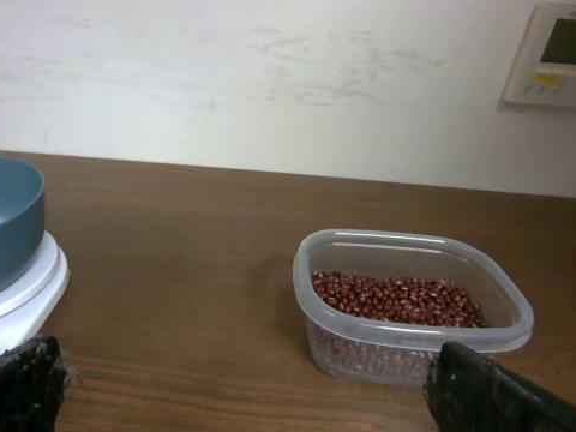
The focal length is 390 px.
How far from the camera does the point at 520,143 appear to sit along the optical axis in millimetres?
617

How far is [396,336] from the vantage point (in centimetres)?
24.7

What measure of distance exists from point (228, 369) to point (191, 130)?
0.41 metres

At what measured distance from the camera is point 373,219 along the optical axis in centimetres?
53.1

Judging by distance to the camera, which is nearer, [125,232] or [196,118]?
[125,232]

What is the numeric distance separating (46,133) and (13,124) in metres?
0.05

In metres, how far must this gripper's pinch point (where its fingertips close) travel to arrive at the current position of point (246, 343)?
0.23

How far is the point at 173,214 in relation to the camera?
1.582 ft

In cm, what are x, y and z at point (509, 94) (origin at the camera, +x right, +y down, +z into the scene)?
(30.9, -17.1, 57.4)

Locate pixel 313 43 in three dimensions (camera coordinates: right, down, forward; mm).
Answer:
(35, -238, 542)

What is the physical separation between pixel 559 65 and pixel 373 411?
53.3 centimetres

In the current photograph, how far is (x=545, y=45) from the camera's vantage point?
1.776 feet

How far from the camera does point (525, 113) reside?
1.954 feet

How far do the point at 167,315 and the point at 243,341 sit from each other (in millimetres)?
72

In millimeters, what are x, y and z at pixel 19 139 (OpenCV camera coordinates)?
(-438, -125, 595)

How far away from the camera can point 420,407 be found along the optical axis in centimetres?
28.8

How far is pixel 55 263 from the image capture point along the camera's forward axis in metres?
0.32

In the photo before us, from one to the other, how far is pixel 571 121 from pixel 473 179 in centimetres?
14.9

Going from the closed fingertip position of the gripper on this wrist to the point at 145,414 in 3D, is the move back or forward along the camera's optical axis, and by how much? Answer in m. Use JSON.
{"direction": "forward", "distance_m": 0.158}

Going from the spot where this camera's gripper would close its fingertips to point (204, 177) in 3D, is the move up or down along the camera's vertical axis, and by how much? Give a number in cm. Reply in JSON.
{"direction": "up", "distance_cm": 9.4}

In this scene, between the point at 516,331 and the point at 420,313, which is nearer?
the point at 516,331

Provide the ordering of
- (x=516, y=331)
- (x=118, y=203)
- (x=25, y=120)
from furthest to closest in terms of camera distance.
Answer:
(x=25, y=120) → (x=118, y=203) → (x=516, y=331)

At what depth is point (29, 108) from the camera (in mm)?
571

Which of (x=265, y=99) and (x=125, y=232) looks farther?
(x=265, y=99)

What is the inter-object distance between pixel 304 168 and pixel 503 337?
0.42 m

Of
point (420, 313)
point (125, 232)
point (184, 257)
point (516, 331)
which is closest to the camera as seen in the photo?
point (516, 331)

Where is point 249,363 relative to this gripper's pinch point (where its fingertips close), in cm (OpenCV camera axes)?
(-2.2, 7.9, 20.6)
